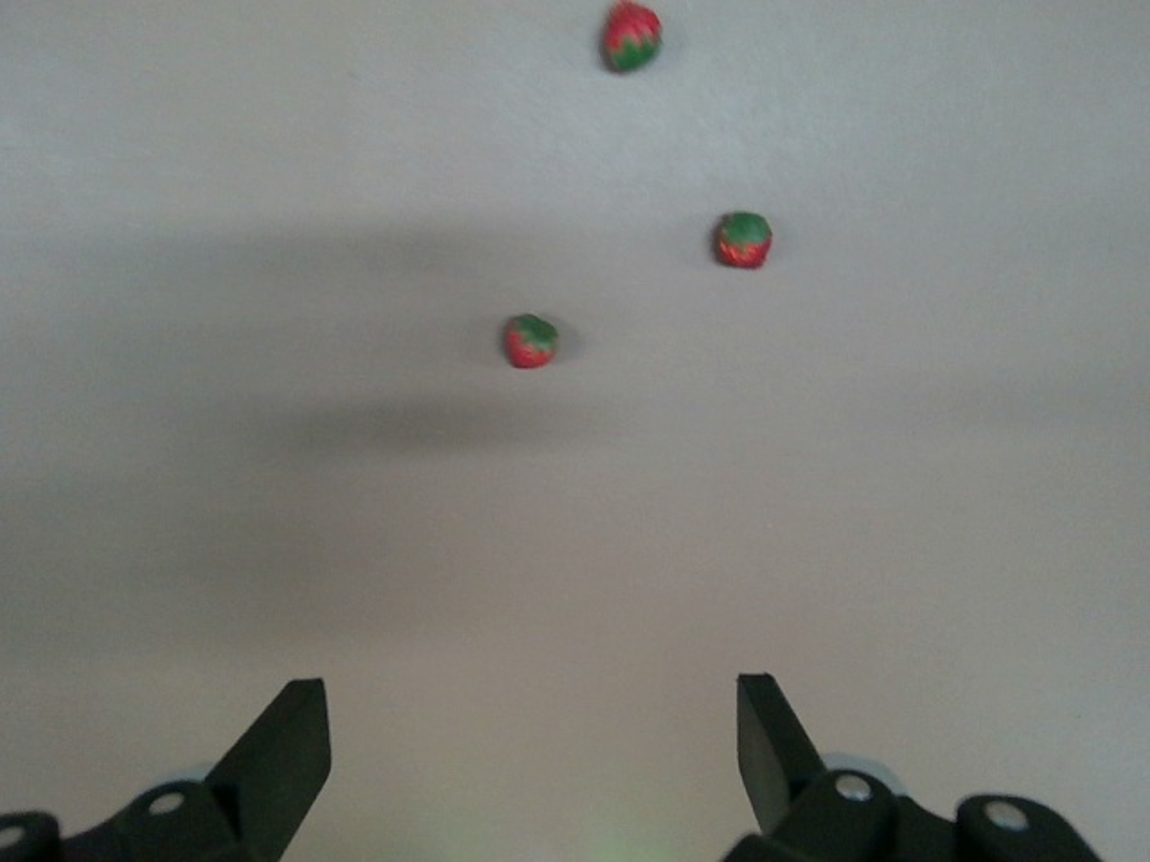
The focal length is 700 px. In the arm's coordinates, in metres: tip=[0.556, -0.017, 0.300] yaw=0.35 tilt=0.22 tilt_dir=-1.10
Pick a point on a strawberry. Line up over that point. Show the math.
Strawberry: pixel (529, 336)
Going straight down, the gripper lands at: (544, 370)
Error right in the picture ≈ -0.009 m
Error up in the picture ≈ 0.027 m
Picture right, in the arm's axes = (cos(yaw), sin(yaw)) = (cos(0.35), sin(0.35)) = (0.939, 0.343)
Picture up, in the arm's axes = (-sin(yaw), cos(yaw)) = (-0.343, 0.939)
Move = error right * picture right + error up * picture up = -0.009 * (0.939, 0.343) + 0.027 * (-0.343, 0.939) = (-0.018, 0.022) m
Goal = tip + move = (0.556, -0.017) + (-0.018, 0.022) = (0.538, 0.005) m
Distance to move = sqrt((-0.018)^2 + 0.022^2) = 0.028 m
Lined up already (within 0.02 m)? 0.028 >= 0.02, so no
